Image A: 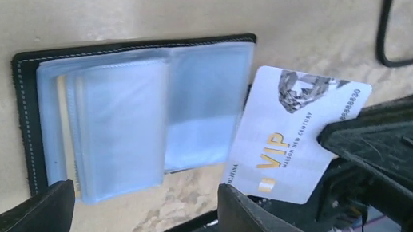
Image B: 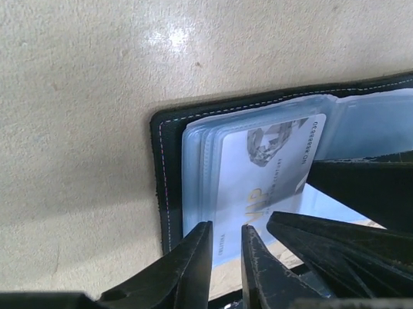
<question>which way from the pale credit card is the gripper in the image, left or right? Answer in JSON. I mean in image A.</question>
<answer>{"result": "left"}</answer>
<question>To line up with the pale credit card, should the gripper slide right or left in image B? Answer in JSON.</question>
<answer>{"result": "right"}</answer>
